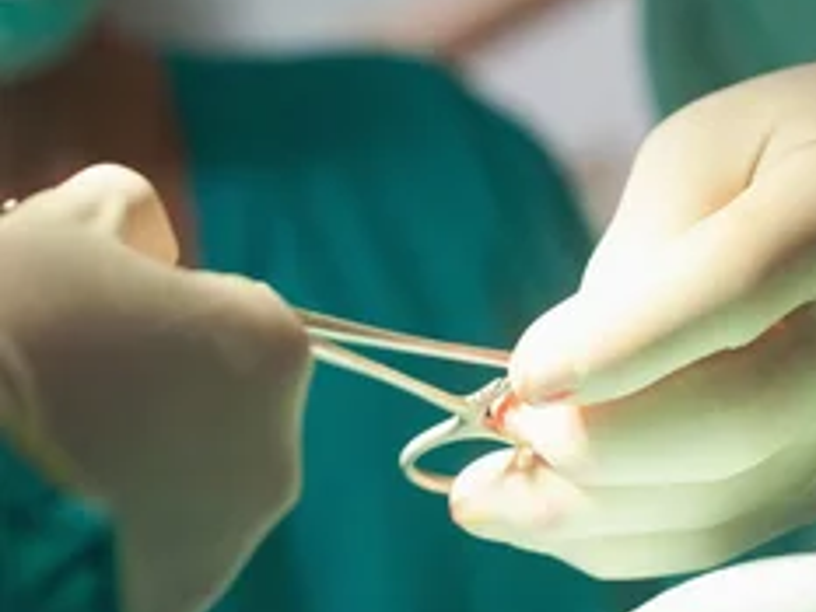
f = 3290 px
[INFO] measured depth of the surgical scissors at (425, 347): 33.0 inches
[INFO] pixel (92, 361) / the surgical scissors at (425, 347) distance: 4.4 inches
[INFO] distance between pixel (772, 225) and pixel (716, 459): 2.5 inches
[INFO] depth of pixel (814, 358): 33.5 inches
[INFO] pixel (92, 361) z-depth: 29.5 inches
[INFO] depth of pixel (716, 459): 33.3 inches
